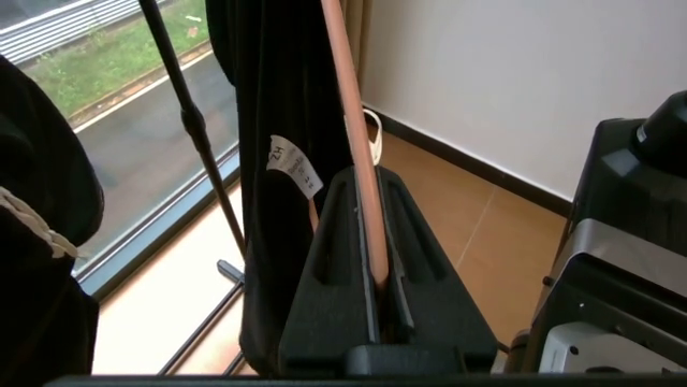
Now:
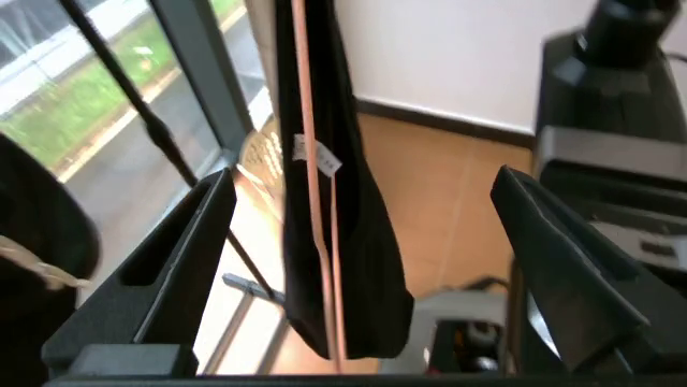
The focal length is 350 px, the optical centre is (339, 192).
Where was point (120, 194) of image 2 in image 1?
[137, 150]
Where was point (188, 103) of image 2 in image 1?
[225, 79]
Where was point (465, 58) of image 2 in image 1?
[508, 106]
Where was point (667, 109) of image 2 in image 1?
out of view
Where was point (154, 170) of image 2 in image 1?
[172, 139]
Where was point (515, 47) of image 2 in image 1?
[561, 109]
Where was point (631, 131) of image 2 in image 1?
[673, 245]
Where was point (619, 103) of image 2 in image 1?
[666, 211]
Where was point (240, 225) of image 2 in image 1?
hidden
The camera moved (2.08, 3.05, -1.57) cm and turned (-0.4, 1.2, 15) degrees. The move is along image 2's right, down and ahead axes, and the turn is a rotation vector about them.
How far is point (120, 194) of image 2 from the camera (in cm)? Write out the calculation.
In image 1: (137, 150)
Lens distortion: small
With the camera's turn undone = (137, 150) rotated by (0.4, -1.2, -15) degrees = (123, 202)
Parallax in y = 202 - 194 = 8 px, too small to triangulate
Depth ≈ 121.0 cm
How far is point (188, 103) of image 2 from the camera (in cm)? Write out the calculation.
In image 1: (225, 79)
Lens distortion: small
With the camera's turn undone = (225, 79) rotated by (0.4, -1.2, -15) degrees = (191, 110)
Parallax in y = 110 - 103 = 7 px, too small to triangulate
Depth ≈ 133.6 cm
